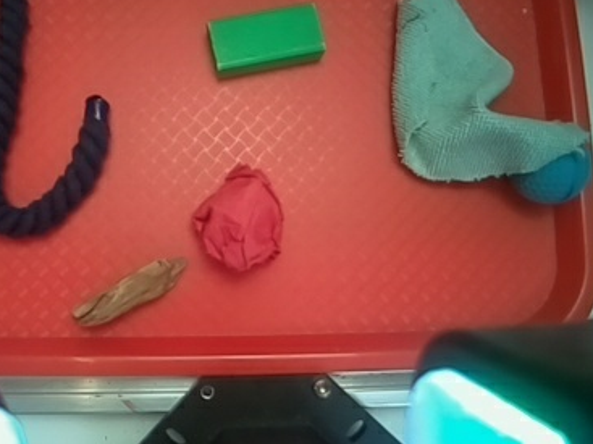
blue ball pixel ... (555,181)
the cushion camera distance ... Cushion not visible
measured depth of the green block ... 29.0 centimeters
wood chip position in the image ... (128,293)
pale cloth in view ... Yes
